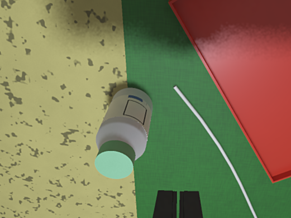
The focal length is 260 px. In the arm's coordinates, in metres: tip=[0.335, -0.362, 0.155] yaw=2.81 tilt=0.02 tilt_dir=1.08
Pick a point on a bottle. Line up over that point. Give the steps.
Bottle: pixel (123, 132)
Going straight down, the gripper lands at: (180, 67)
Error right in the image ≈ -0.045 m
Error up in the image ≈ -0.028 m
Image right, in the arm's axes = (cos(yaw), sin(yaw)) = (cos(2.81), sin(2.81)) = (-0.946, 0.326)
Image up, in the arm's axes = (-sin(yaw), cos(yaw)) = (-0.326, -0.946)
Move = error right × image right + error up × image up = -0.045 × (-0.946, 0.326) + (-0.028) × (-0.326, -0.946) = (0.052, 0.012) m
Goal = tip + move = (0.335, -0.362) + (0.052, 0.012) = (0.387, -0.350) m
Length of the move = √(0.052² + 0.012²) = 0.053 m
Lined up already (within 0.02 m)? 0.053 ≥ 0.02, so no
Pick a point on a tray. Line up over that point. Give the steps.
Tray: pixel (278, 64)
Going straight down, the gripper lands at: (180, 67)
Error right in the image ≈ 0.091 m
Error up in the image ≈ 0.005 m
Image right, in the arm's axes = (cos(yaw), sin(yaw)) = (cos(2.81), sin(2.81)) = (-0.946, 0.326)
Image up, in the arm's axes = (-sin(yaw), cos(yaw)) = (-0.326, -0.946)
Move = error right × image right + error up × image up = 0.091 × (-0.946, 0.326) + 0.005 × (-0.326, -0.946) = (-0.088, 0.025) m
Goal = tip + move = (0.335, -0.362) + (-0.088, 0.025) = (0.247, -0.337) m
Length of the move = √((-0.088)² + 0.025²) = 0.091 m
Lined up already (within 0.02 m)? 0.091 ≥ 0.02, so no
